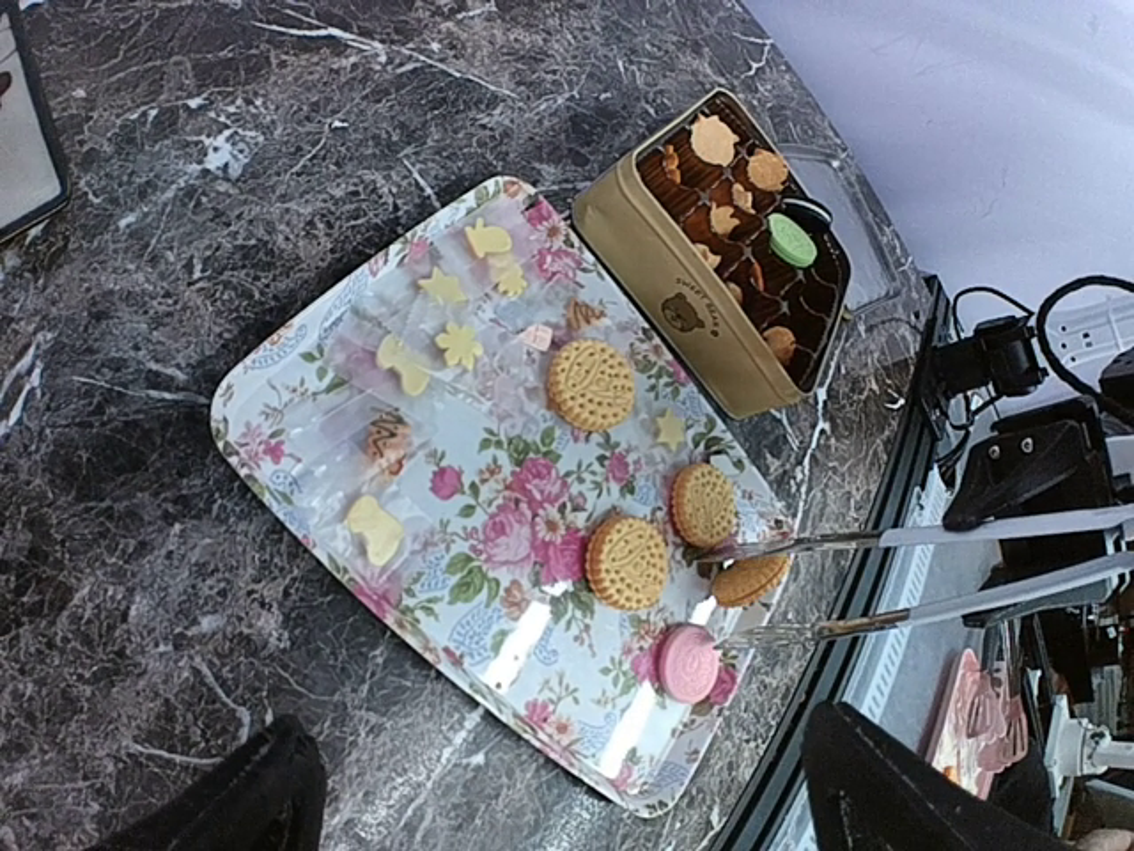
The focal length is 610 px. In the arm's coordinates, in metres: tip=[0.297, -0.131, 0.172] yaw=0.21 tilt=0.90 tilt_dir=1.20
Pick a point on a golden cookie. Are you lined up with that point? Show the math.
Golden cookie: at (752, 578)
Where the gripper would land, going straight down: (335, 666)
Gap right in the picture: about 0.215 m
Gap up in the picture: about 0.038 m
Picture right, in the arm's axes = (cos(yaw), sin(yaw)) = (cos(0.21), sin(0.21)) = (0.978, 0.208)
Picture up, in the arm's axes = (-sin(yaw), cos(yaw)) = (-0.208, 0.978)
Move = gap right * picture right + gap up * picture up = 0.215 * (0.978, 0.208) + 0.038 * (-0.208, 0.978) = (0.202, 0.082) m
Goal = tip + move = (0.297, -0.131) + (0.202, 0.082) = (0.499, -0.049) m
Distance to move = sqrt(0.202^2 + 0.082^2) = 0.218 m
Lined up (within 0.02 m)? 0.218 >= 0.02, so no
